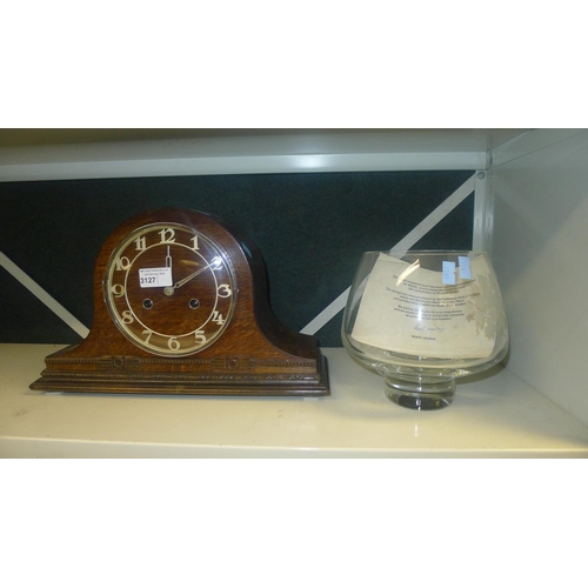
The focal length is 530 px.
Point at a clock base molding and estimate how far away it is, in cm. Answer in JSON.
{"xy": [186, 376], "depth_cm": 75.0}
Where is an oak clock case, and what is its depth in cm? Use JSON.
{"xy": [184, 319], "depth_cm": 74.9}
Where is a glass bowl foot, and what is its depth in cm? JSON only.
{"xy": [420, 392], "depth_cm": 72.4}
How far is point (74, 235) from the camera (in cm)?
100.2
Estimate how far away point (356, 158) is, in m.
0.895
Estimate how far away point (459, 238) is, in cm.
94.0
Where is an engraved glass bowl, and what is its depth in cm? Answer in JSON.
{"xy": [425, 321], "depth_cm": 70.2}
